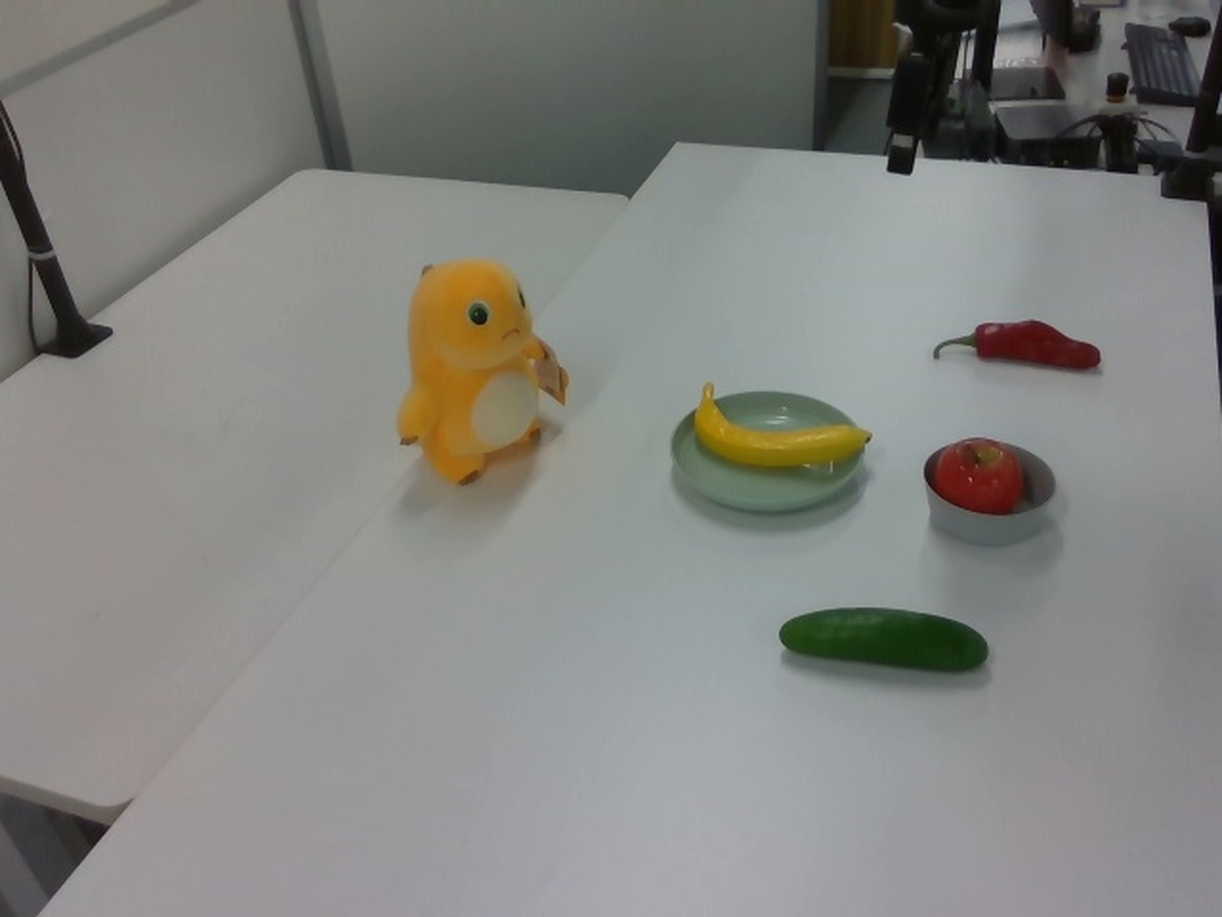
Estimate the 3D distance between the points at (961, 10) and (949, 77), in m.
0.089
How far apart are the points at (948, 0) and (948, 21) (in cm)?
1.7
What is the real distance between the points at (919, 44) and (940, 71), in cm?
3.2
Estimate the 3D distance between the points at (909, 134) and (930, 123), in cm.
10.2
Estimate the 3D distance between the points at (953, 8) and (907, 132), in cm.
10.0
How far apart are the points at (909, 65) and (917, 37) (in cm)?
3.4
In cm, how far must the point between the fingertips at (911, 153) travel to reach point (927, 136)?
4.3
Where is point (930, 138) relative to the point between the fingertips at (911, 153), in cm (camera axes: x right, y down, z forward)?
2.5, -2.2, 2.9
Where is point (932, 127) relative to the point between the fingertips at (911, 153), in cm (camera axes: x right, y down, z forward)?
2.5, -3.0, 2.3
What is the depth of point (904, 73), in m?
0.935
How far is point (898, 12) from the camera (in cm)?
95.4
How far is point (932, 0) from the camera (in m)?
0.927
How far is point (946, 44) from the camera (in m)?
0.981
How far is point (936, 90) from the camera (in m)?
0.964
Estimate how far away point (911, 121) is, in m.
0.948
